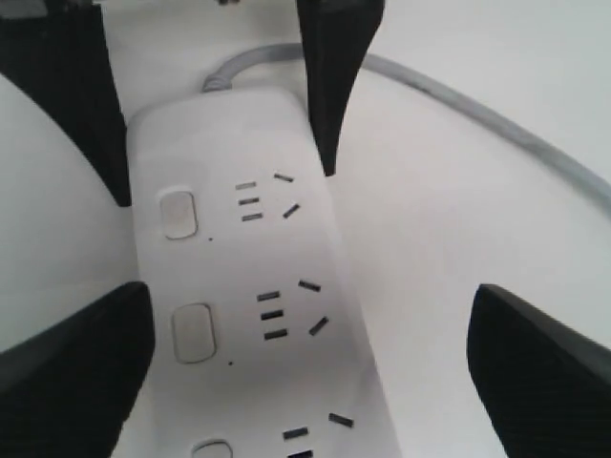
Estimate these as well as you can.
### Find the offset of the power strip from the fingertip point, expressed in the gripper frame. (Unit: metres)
0.014 metres left, 0.026 metres down, 0.021 metres forward

